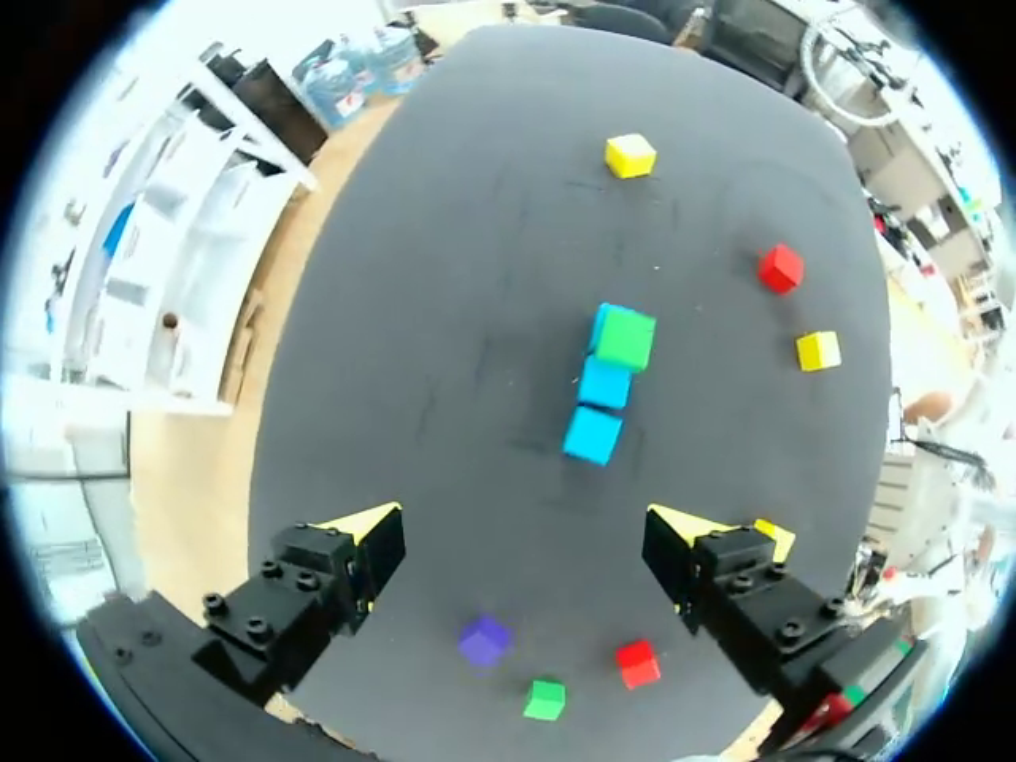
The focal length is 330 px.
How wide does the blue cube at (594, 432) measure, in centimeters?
3.3
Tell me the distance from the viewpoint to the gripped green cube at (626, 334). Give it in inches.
7.3
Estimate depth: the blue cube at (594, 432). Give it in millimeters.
212
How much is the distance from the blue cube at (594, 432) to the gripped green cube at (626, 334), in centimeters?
6.7
